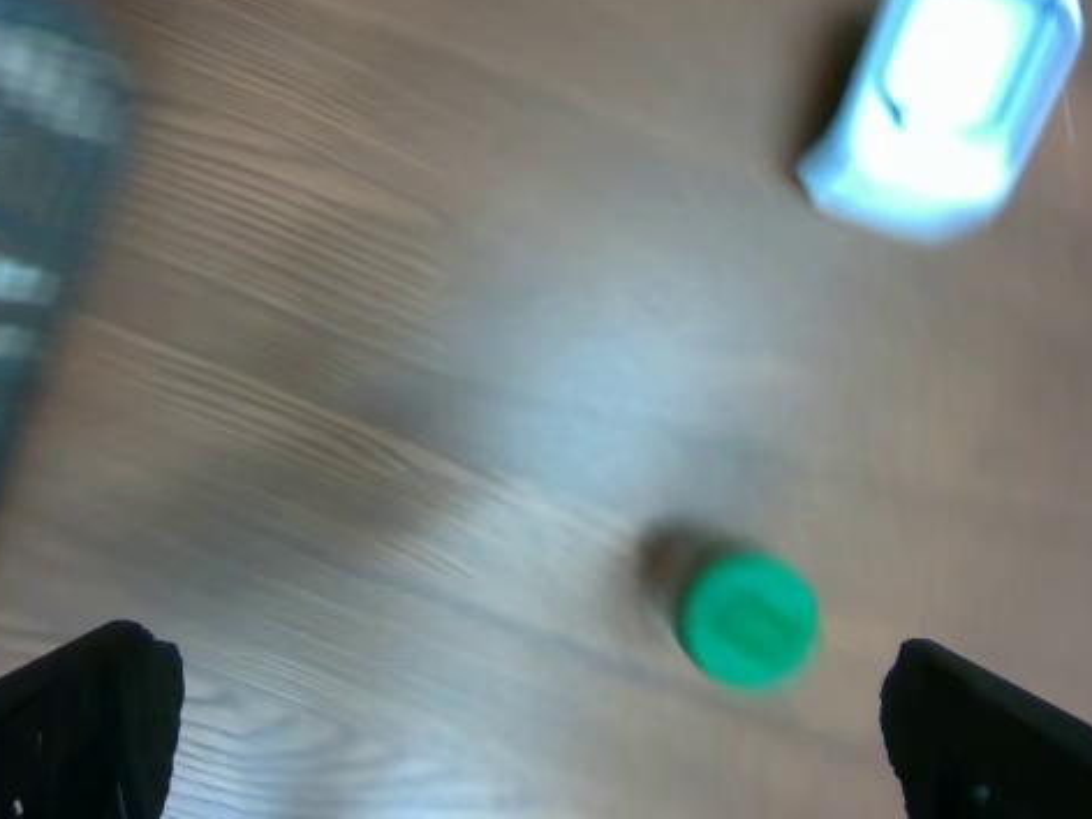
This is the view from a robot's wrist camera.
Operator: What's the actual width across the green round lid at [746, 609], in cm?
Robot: 6.5 cm
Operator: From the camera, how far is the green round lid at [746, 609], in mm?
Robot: 355 mm
